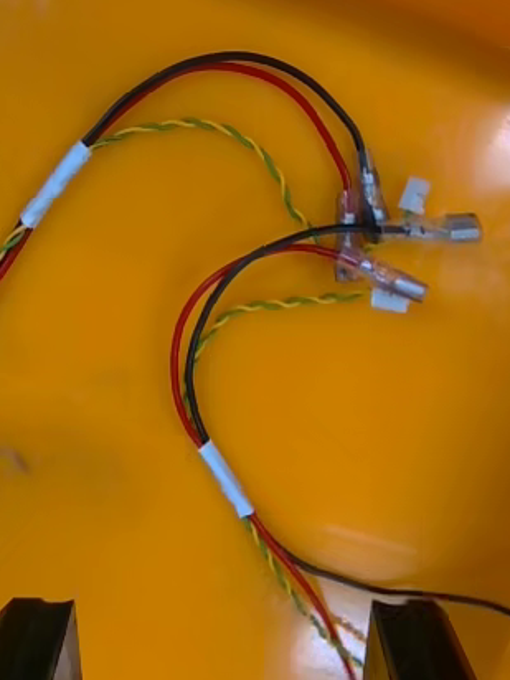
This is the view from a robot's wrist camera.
Q1. What's the depth of the point at [317, 273] in this frame? Answer in a sentence.
A1. It's about 166 mm away.

Q2. How far from the camera would you say the point at [137, 23] is? Tell me briefly.
A2. Close to 146 mm.

Q3. How far from the camera would you say the point at [466, 476] is? Answer in a sentence.
A3. That's 187 mm.

